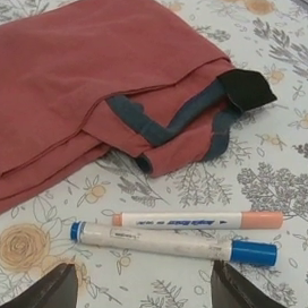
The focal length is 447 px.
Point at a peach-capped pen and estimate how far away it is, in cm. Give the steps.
Pixel: (198, 220)
Edge pixels: (111, 221), (282, 221)
Apparent size = 282 − 111 = 171 px
True size ≈ 12.3 cm
Depth = focal length × true size / apparent size = 447 × 12.3 / 171 = 32.2 cm
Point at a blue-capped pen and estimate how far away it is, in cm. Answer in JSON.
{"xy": [170, 244], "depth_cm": 30.8}
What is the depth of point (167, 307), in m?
0.297
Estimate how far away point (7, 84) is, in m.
0.370
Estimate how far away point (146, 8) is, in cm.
41.7
